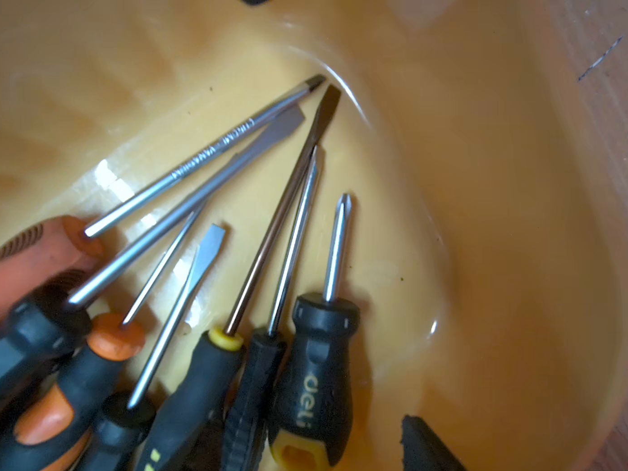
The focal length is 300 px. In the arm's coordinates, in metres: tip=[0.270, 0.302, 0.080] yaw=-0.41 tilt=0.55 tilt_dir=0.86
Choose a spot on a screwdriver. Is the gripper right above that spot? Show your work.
Screwdriver: at (311, 402)
Where the gripper would land: (297, 395)
Error right in the picture ~ 0.007 m
Error up in the picture ~ -0.003 m
Picture right, in the arm's axes = (cos(yaw), sin(yaw)) = (cos(-0.41), sin(-0.41)) = (0.917, -0.399)
Picture up, in the arm's axes = (-sin(yaw), cos(yaw)) = (0.399, 0.917)
Move = error right * picture right + error up * picture up = 0.007 * (0.917, -0.399) + (-0.003) * (0.399, 0.917) = (0.005, -0.006) m
Target = tip + move = (0.270, 0.302) + (0.005, -0.006) = (0.275, 0.296) m
Length of the move = sqrt(0.005**2 + (-0.006)**2) = 0.008 m
Lined up (within 0.02 m)? 0.008 < 0.02, so yes
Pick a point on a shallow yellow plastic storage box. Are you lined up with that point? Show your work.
Shallow yellow plastic storage box: at (50, 102)
Where the gripper would land: (297, 395)
Error right in the picture ~ -0.096 m
Error up in the picture ~ 0.109 m
Picture right, in the arm's axes = (cos(yaw), sin(yaw)) = (cos(-0.41), sin(-0.41)) = (0.917, -0.399)
Picture up, in the arm's axes = (-sin(yaw), cos(yaw)) = (0.399, 0.917)
Move = error right * picture right + error up * picture up = -0.096 * (0.917, -0.399) + 0.109 * (0.399, 0.917) = (-0.045, 0.138) m
Target = tip + move = (0.270, 0.302) + (-0.045, 0.138) = (0.225, 0.440) m
Length of the move = sqrt((-0.045)**2 + 0.138**2) = 0.145 m
Lined up (within 0.02 m)? 0.145 >= 0.02, so no
